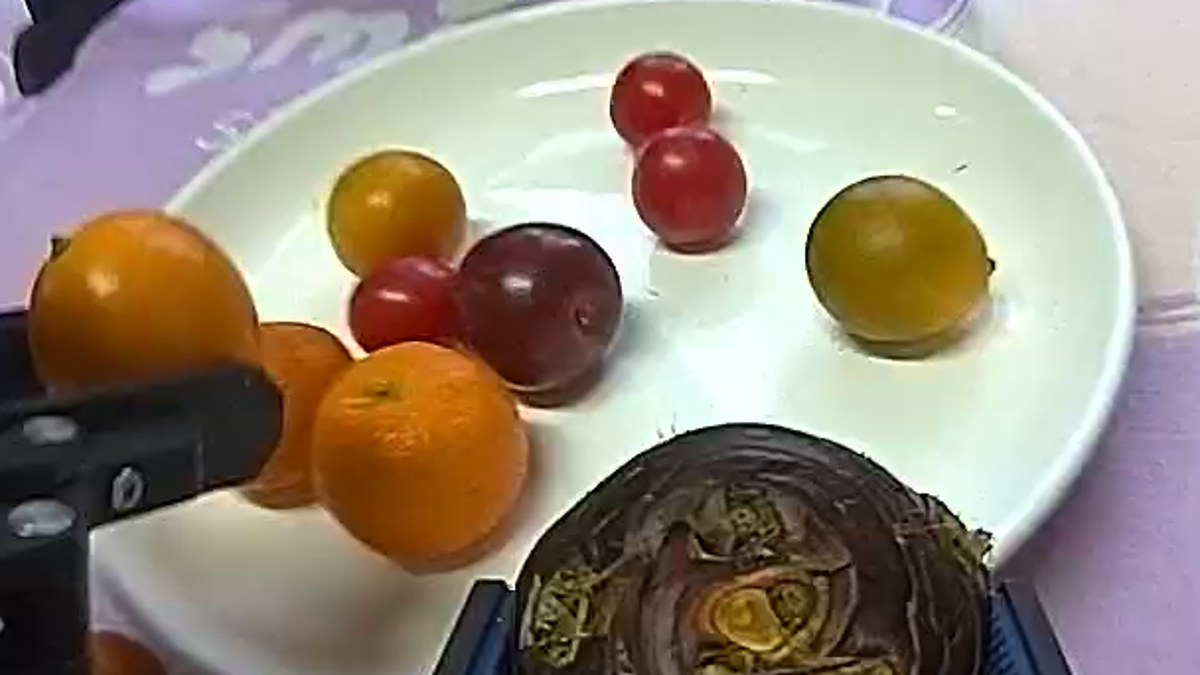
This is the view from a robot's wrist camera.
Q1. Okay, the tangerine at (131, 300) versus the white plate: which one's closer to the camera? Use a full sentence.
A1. The nearer to the camera, of the tangerine at (131, 300) and the white plate, is the tangerine.

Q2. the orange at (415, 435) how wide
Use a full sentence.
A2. The breadth of the orange at (415, 435) is about 4.5 cm.

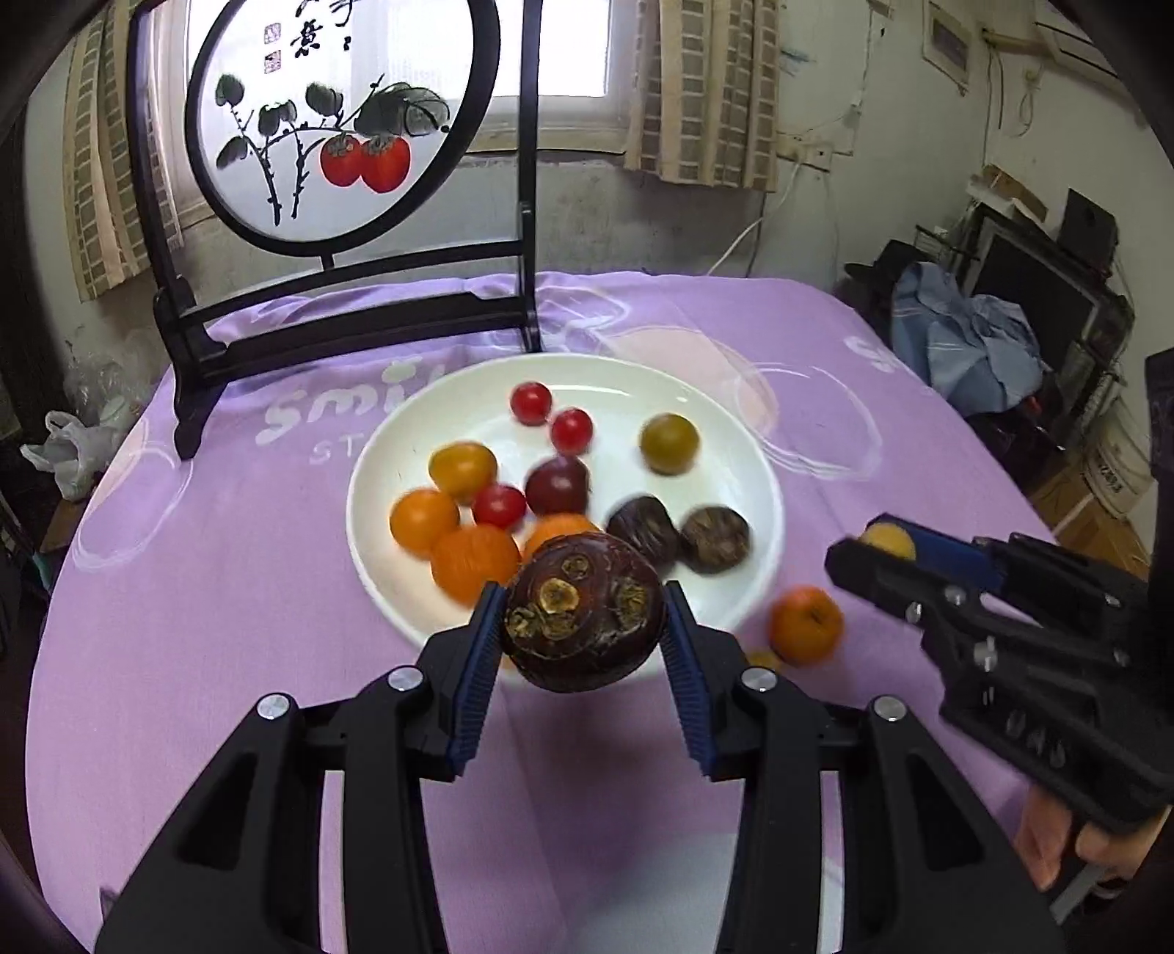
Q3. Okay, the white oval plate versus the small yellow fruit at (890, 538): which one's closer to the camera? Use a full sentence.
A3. The nearer to the camera, of the white oval plate and the small yellow fruit at (890, 538), is the small yellow fruit.

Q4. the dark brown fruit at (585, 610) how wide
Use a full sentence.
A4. The breadth of the dark brown fruit at (585, 610) is about 4.2 cm.

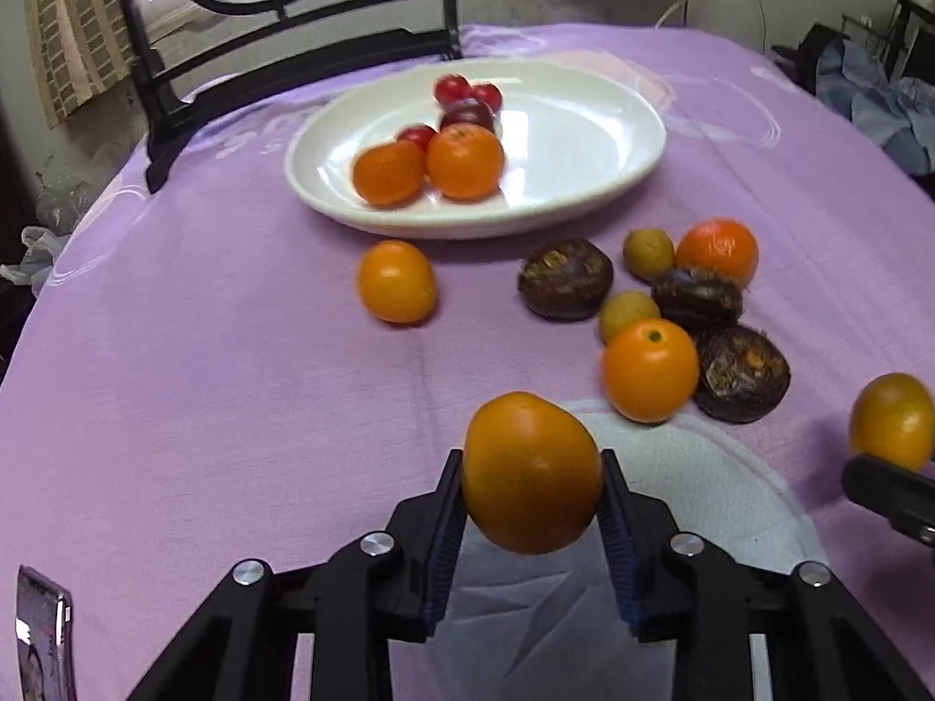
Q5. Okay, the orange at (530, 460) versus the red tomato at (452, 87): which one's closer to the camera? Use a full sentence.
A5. The nearer to the camera, of the orange at (530, 460) and the red tomato at (452, 87), is the orange.

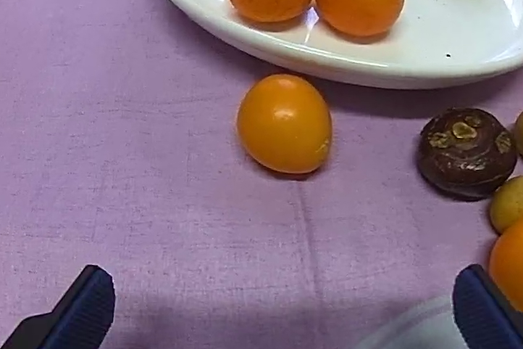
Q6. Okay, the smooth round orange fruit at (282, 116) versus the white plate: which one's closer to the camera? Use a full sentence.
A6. The nearer to the camera, of the smooth round orange fruit at (282, 116) and the white plate, is the smooth round orange fruit.

